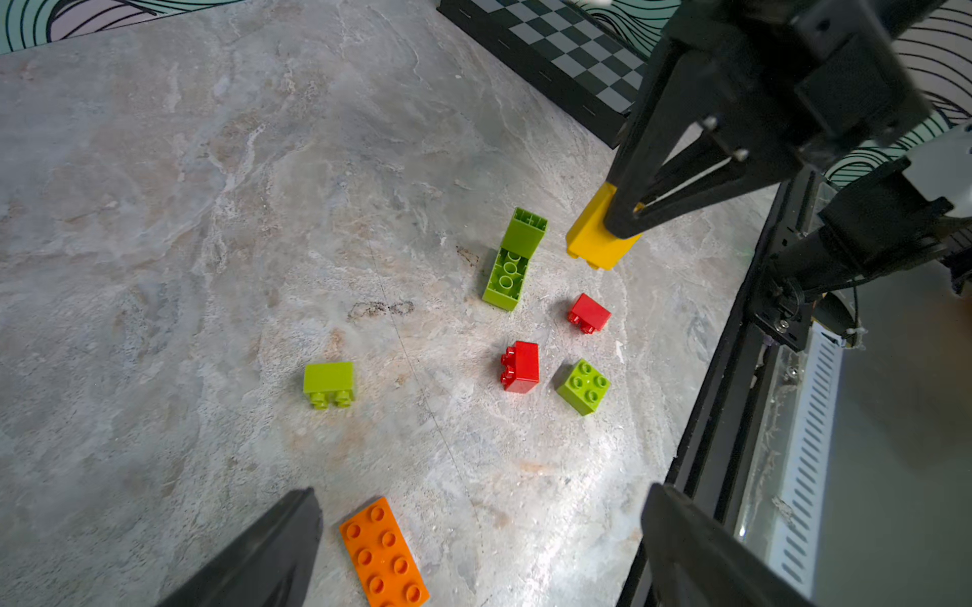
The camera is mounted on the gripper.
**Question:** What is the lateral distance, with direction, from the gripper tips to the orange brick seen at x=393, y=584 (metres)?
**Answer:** 0.054 metres left.

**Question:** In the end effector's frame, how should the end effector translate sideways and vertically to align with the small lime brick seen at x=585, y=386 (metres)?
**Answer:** 0.090 metres right, then 0.098 metres down.

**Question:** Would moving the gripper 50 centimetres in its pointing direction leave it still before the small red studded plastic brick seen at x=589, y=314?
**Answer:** No.

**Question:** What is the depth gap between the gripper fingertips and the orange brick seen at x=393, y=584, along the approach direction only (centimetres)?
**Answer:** About 5.4 centimetres.

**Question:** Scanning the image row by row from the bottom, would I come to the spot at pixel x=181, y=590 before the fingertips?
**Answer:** Yes.

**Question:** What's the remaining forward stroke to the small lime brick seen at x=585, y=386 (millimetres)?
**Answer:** About 169 millimetres.

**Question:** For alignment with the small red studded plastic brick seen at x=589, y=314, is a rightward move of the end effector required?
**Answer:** Yes.

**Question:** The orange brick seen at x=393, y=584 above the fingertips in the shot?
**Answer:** No.

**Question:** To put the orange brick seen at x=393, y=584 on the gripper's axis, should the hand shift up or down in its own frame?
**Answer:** Down.

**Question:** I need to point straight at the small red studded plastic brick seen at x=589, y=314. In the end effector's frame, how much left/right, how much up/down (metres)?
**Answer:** 0.101 metres right, then 0.059 metres down.

